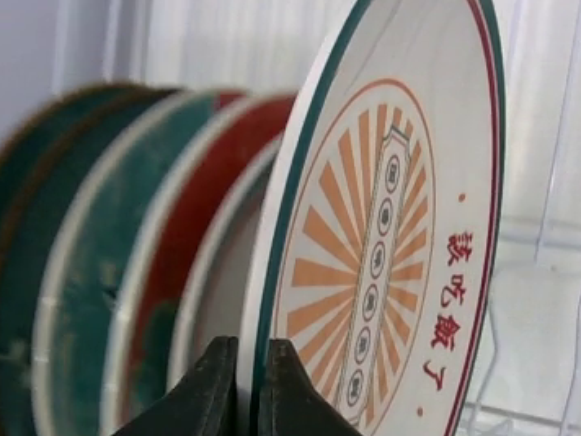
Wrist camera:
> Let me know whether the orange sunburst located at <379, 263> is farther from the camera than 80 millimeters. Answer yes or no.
yes
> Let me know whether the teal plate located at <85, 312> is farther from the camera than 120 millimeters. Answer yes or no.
yes
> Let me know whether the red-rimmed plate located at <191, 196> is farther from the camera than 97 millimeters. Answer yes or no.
yes
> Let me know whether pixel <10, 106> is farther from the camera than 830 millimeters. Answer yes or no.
no
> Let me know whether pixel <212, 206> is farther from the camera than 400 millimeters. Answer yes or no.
no
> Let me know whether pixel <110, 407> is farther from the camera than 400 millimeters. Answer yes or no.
no
